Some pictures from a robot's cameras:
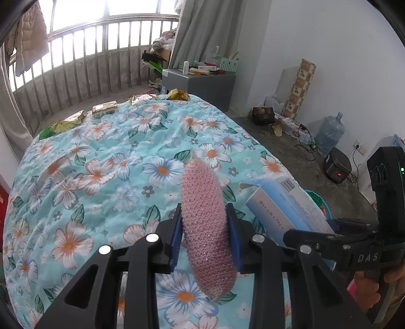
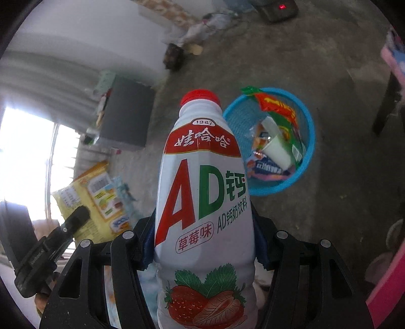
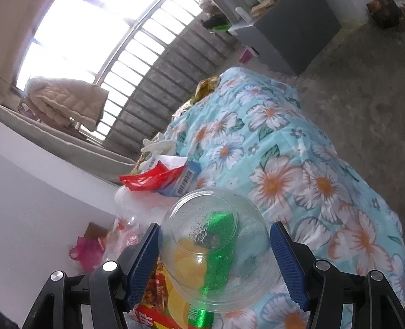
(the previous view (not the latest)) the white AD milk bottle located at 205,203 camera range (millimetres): 74
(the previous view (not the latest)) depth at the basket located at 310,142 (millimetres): 240
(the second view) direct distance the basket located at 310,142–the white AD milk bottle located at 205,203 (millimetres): 262
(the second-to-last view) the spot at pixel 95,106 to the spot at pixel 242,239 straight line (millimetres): 1589
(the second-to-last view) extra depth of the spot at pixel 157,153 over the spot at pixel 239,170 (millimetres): 934
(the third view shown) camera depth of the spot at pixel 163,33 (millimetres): 1817
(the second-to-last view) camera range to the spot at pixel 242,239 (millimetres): 75
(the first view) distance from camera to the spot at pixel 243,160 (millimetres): 278
